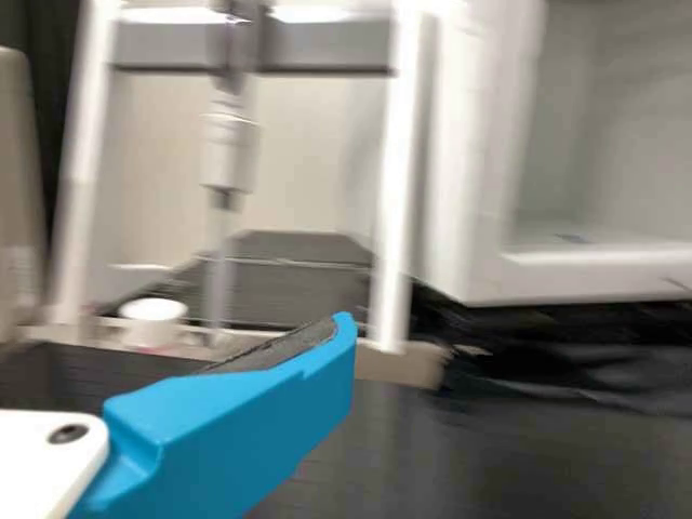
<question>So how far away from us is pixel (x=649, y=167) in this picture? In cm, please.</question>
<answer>That's 53.8cm.</answer>
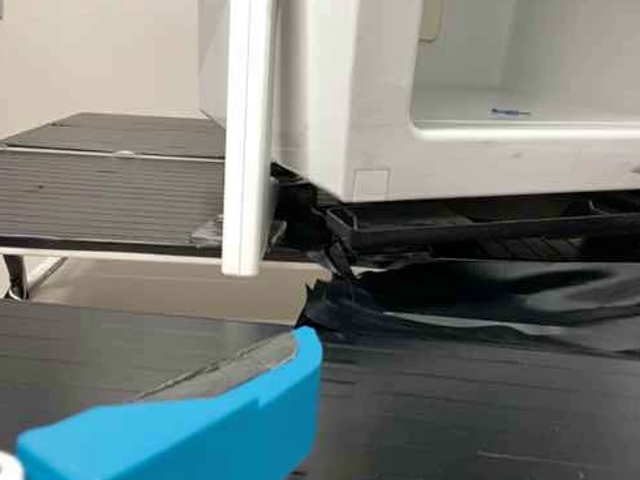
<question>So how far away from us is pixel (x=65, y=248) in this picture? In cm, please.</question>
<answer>That's 33.6cm.</answer>
